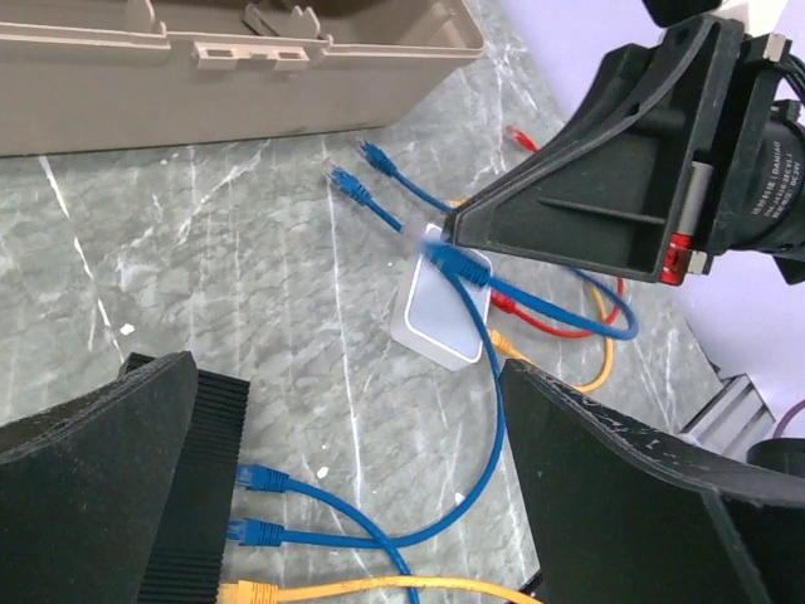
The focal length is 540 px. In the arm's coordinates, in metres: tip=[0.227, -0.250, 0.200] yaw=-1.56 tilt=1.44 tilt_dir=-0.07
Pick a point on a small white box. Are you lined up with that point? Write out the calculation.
Small white box: at (443, 315)
Going straight down, the gripper lands at: (188, 477)
Gap right in the picture ≈ 0.163 m
Gap up in the picture ≈ 0.138 m
Picture right, in the arm's axes = (cos(yaw), sin(yaw)) = (cos(-1.56), sin(-1.56)) = (0.011, -1.000)
Picture up, in the arm's axes = (-sin(yaw), cos(yaw)) = (1.000, 0.011)
Move = gap right · picture right + gap up · picture up = 0.163 · (0.011, -1.000) + 0.138 · (1.000, 0.011) = (0.140, -0.161) m
Goal = tip + move = (0.227, -0.250) + (0.140, -0.161) = (0.367, -0.411) m
Distance to move = √(0.140² + (-0.161)²) = 0.213 m
Lined up (within 0.02 m)? 0.213 ≥ 0.02, so no
